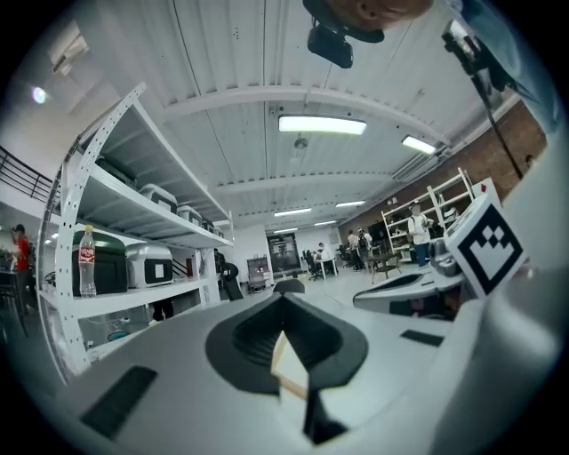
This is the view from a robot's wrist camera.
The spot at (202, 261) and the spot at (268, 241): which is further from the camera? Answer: the spot at (268, 241)
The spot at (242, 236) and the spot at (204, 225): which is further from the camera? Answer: the spot at (242, 236)
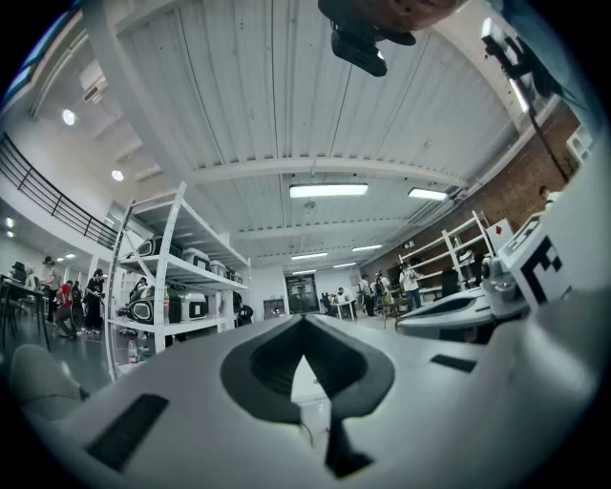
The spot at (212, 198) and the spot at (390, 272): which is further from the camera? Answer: the spot at (390, 272)
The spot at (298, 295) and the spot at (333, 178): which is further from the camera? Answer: the spot at (298, 295)
